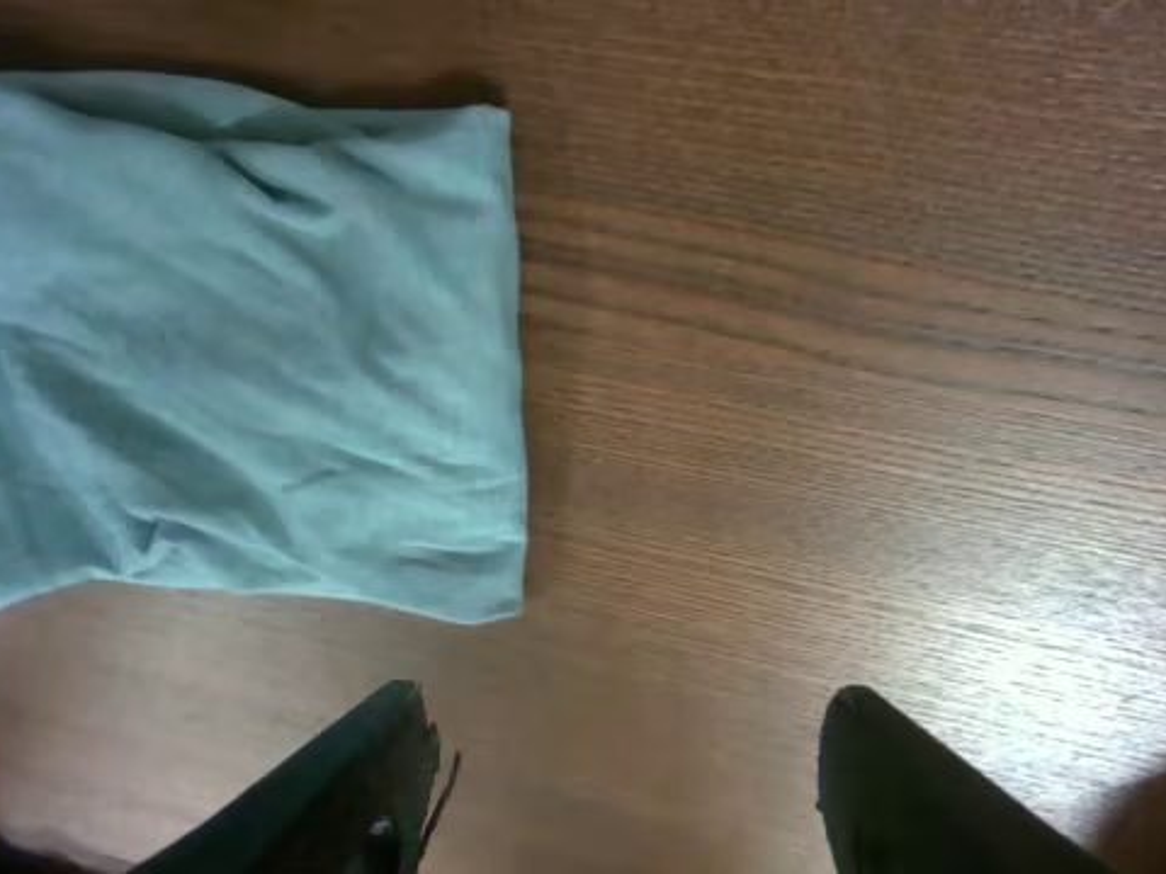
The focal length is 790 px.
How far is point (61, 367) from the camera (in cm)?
25.0
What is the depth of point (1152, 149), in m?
0.181
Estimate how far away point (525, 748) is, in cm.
29.0
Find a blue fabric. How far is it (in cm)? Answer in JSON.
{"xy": [185, 268], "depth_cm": 23.0}
